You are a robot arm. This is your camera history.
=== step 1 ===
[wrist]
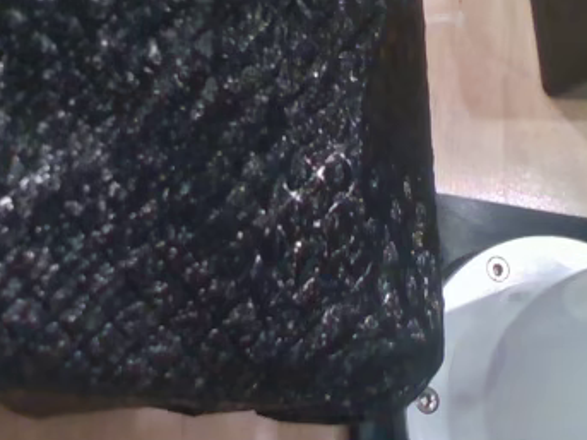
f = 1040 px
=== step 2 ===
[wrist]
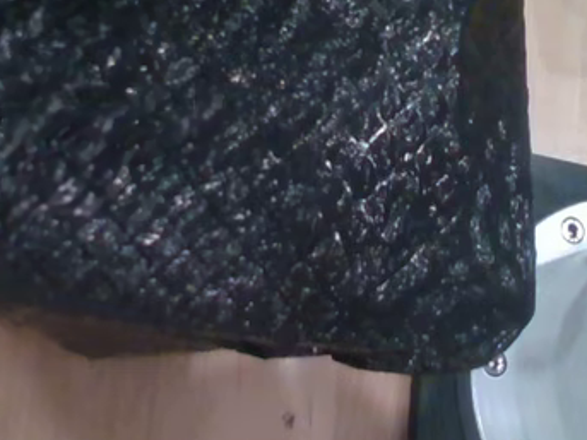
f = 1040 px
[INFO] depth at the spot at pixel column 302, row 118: 226 mm.
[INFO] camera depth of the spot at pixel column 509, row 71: 259 mm.
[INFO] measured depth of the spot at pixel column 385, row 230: 230 mm.
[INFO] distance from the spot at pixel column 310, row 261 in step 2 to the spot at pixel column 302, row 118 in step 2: 31 mm.
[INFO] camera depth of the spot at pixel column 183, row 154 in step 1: 240 mm.
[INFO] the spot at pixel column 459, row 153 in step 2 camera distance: 242 mm.
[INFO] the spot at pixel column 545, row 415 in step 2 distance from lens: 325 mm.
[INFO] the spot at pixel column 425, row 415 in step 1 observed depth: 342 mm.
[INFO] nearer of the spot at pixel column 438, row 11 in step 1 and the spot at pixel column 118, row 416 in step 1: The spot at pixel column 118, row 416 in step 1.
